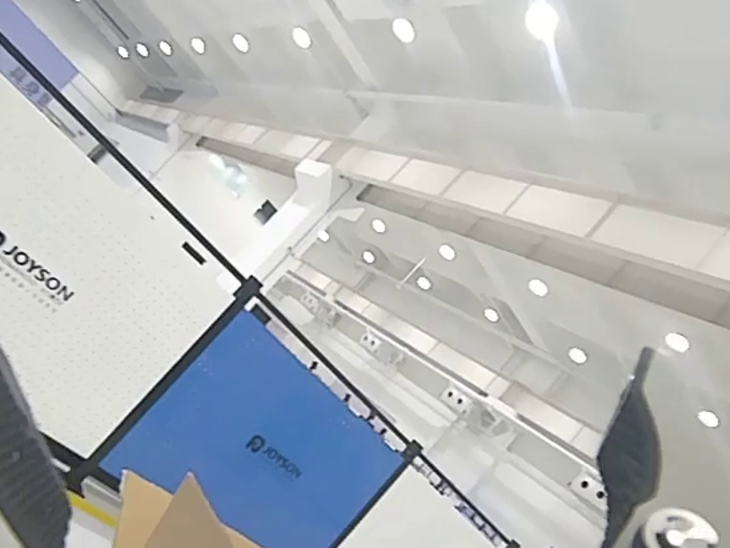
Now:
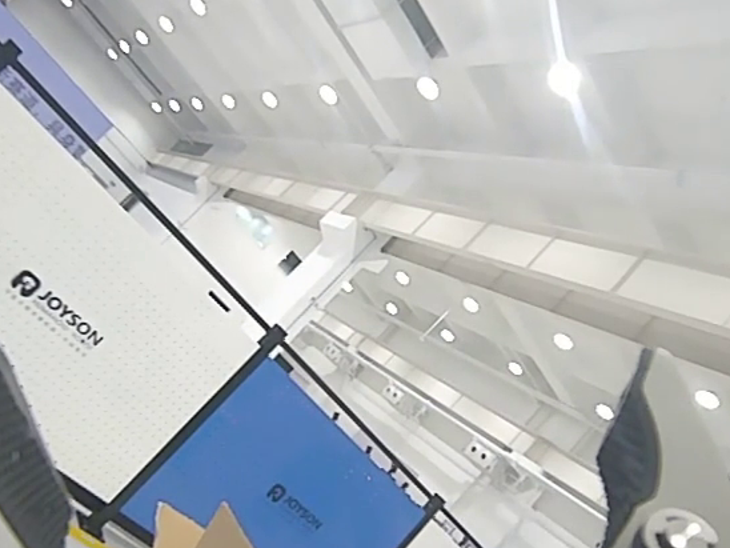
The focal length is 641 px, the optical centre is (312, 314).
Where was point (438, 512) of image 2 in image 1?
[416, 458]
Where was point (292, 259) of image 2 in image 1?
[267, 208]
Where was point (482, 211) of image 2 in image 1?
[458, 157]
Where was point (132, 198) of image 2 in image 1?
[100, 149]
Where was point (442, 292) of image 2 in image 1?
[419, 240]
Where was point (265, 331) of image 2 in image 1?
[240, 283]
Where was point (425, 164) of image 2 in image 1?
[401, 109]
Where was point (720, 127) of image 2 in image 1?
[696, 69]
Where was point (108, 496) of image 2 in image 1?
[86, 452]
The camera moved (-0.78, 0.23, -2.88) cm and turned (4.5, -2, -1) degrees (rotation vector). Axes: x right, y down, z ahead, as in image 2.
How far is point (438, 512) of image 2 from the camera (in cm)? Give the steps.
Same point in image 1: (416, 458)
Lens distortion: small
With the camera's turn undone = (416, 458) rotated by (-4.5, 2, 1) degrees = (439, 515)
Disparity in y = 515 - 512 = 3 px, too small to triangulate
Estimated depth ≈ 347.6 cm
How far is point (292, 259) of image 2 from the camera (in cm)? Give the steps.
Same point in image 1: (267, 208)
Lens distortion: small
With the camera's turn undone = (267, 208) rotated by (-4.5, 2, 1) degrees = (291, 259)
Disparity in x = 291 - 292 = -1 px, too small to triangulate
Estimated depth ≈ 1358.8 cm
